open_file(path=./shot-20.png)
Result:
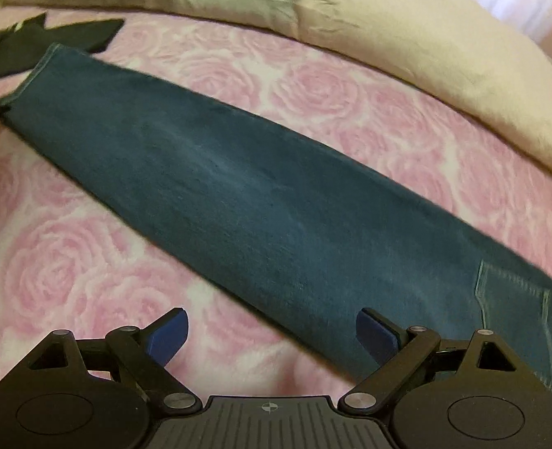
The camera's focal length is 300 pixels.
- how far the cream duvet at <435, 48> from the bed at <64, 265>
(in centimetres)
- The segment joining the cream duvet at <435, 48> and the bed at <64, 265> has a length of 57.8 cm.
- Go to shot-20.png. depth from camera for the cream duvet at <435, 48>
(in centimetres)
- From the lens, the cream duvet at <435, 48> is about 38.8 cm away.
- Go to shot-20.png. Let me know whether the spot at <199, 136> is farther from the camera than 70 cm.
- nope
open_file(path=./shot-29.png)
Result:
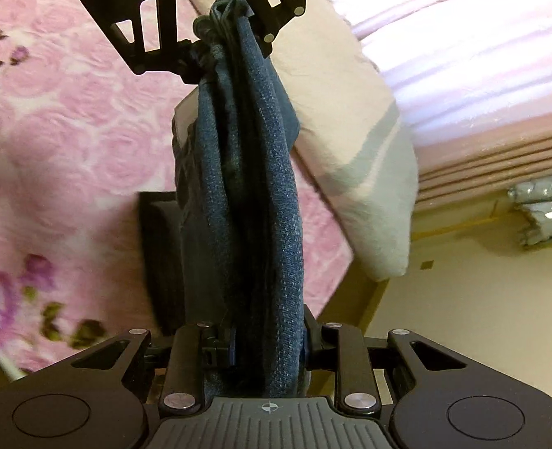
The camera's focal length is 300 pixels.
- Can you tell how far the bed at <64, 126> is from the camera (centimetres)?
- The range from the camera to the bed at <64, 126> is 39.3 cm.
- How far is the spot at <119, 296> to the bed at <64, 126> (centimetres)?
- distance from the spot at <119, 296> to the bed at <64, 126> is roughly 28.8 cm
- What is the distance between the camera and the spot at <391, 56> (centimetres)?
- The camera sees the spot at <391, 56> at a depth of 157.6 cm.
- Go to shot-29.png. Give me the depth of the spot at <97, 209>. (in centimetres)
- The z-distance from the camera to the spot at <97, 209> is 41.8 cm.
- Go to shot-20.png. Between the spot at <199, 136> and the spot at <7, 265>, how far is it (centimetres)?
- The distance from the spot at <7, 265> to the spot at <199, 136> is 24.2 cm.
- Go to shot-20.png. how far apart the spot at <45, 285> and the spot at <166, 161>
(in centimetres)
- distance from the spot at <45, 285> to the spot at <166, 161> is roughly 16.9 cm
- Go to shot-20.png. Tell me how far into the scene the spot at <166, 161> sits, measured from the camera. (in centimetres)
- The z-distance from the camera to the spot at <166, 161> is 28.5 cm.
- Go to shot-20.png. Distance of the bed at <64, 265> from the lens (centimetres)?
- The bed at <64, 265> has a depth from the camera of 22.5 cm.
